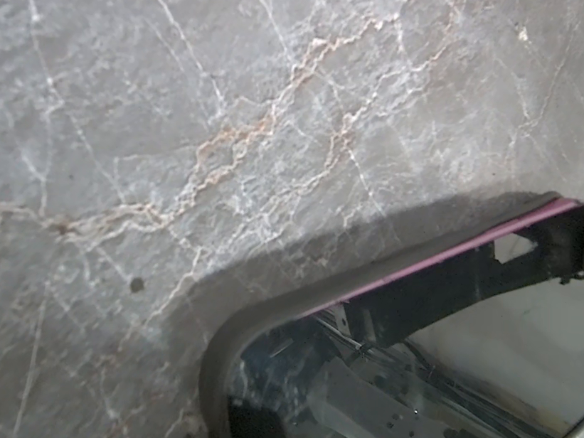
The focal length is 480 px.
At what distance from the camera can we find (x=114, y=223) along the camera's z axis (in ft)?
0.292

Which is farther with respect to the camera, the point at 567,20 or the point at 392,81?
the point at 567,20

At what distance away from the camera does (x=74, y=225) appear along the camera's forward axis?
8.5 cm

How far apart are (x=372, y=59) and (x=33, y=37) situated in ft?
0.275

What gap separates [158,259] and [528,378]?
0.421 ft

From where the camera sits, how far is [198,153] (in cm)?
9.9

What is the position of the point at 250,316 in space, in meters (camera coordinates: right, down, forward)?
(-0.010, 0.019, 0.106)

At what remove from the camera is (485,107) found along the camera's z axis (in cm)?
15.7

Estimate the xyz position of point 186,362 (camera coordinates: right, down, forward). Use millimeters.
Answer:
(-22, 28, 99)

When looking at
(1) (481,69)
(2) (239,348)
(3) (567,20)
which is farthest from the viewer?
(3) (567,20)

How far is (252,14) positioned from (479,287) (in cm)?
9.7

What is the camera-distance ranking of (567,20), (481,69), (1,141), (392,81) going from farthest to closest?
(567,20) → (481,69) → (392,81) → (1,141)

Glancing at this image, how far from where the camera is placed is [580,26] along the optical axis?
0.192 metres

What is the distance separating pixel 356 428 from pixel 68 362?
0.227 feet

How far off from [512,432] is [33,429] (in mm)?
139

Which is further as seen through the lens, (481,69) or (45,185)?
(481,69)

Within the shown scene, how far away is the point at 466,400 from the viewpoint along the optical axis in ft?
0.475

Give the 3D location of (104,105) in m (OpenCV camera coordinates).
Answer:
(-0.036, -0.020, 0.087)

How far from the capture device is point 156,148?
9.3cm

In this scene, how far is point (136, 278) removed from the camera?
0.092 m

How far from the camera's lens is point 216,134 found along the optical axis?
101 mm

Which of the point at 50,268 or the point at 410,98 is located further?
the point at 410,98

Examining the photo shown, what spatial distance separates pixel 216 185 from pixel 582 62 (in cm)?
16.5
